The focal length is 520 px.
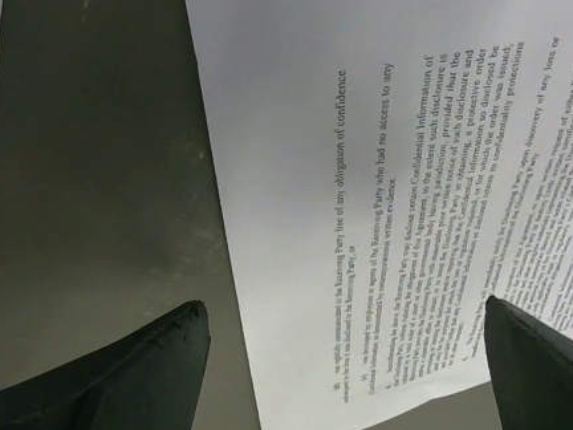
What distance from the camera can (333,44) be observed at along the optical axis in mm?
134

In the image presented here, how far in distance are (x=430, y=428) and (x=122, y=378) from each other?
0.785 feet

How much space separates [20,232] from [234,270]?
0.061 metres

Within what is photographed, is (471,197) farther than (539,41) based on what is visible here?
Yes

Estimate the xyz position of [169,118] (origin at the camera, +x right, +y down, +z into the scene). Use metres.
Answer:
(-0.029, -0.024, 0.134)

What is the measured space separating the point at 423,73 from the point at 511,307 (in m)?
0.069

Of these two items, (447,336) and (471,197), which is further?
(447,336)

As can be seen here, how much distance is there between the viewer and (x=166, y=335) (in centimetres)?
11.8

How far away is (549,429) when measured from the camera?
0.092m

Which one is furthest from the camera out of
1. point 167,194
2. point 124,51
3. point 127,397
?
point 167,194

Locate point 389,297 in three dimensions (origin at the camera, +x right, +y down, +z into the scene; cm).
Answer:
(4.1, 3.3, 20.1)

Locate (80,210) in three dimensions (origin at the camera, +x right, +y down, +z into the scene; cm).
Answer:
(-5.4, -0.1, 14.2)

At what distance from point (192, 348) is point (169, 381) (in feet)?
0.057

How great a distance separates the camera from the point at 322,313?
0.641 ft

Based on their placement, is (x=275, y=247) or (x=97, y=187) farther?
(x=275, y=247)

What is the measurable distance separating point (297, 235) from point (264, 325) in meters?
0.042

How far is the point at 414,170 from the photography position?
16.6cm

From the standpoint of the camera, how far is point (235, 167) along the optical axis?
0.147 meters

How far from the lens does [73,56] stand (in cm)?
11.9

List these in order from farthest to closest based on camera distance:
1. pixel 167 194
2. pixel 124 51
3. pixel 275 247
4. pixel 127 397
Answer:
1. pixel 275 247
2. pixel 167 194
3. pixel 124 51
4. pixel 127 397

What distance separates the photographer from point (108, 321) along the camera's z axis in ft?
0.548

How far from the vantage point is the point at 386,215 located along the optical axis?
0.174 meters

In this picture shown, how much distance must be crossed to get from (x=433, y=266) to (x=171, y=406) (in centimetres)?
11.7
